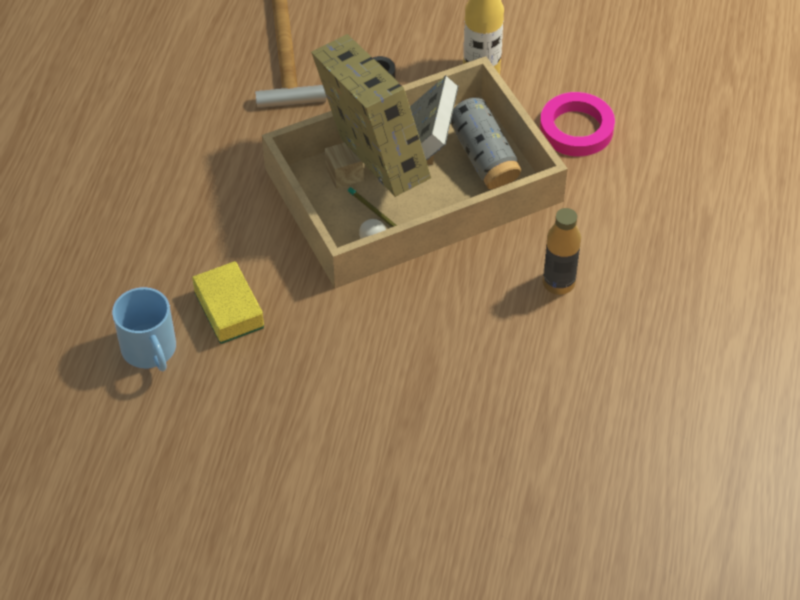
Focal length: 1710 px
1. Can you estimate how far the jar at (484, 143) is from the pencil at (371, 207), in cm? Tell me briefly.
Looks like 19 centimeters.
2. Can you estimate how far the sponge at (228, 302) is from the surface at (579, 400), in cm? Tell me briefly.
Looks like 51 centimeters.
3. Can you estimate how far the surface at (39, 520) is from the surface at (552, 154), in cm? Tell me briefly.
Looks like 91 centimeters.
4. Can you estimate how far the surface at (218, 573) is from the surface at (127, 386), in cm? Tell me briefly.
Looks like 33 centimeters.
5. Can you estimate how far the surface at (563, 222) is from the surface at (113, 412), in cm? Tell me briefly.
Looks like 67 centimeters.
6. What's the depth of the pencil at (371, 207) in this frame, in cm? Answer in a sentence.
The pencil at (371, 207) sits about 256 centimeters away.
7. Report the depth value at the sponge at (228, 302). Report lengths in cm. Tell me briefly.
242 centimeters or so.
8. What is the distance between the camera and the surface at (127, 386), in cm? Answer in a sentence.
I'd say 238 centimeters.
